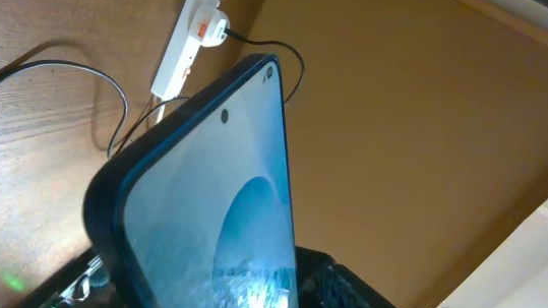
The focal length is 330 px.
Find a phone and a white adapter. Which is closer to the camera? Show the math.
Phone: at (188, 218), depth ≈ 8.1 cm
White adapter: at (201, 23), depth ≈ 43.2 cm
Depths: 8.1 < 43.2
Answer: phone
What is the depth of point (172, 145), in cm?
7.3
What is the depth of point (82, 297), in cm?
56.8
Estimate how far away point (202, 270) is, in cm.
8.9
